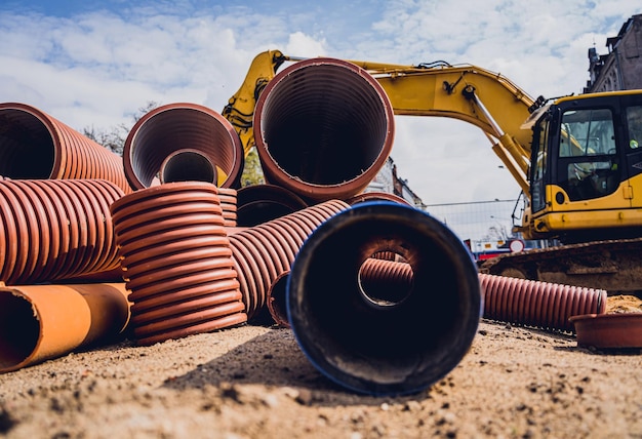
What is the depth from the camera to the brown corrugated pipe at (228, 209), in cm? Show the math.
Opposite edges: (227, 188), (228, 226)
Actual size across the line of sight ≈ 38.8 cm
Size in pixels = sqrt((228 - 227)^2 + (226 - 188)^2) = 38 px
Focal length ≈ 530 px
Depth = focal length * actual size / size in pixels = 530 * 38.8 / 38 = 541.2 cm
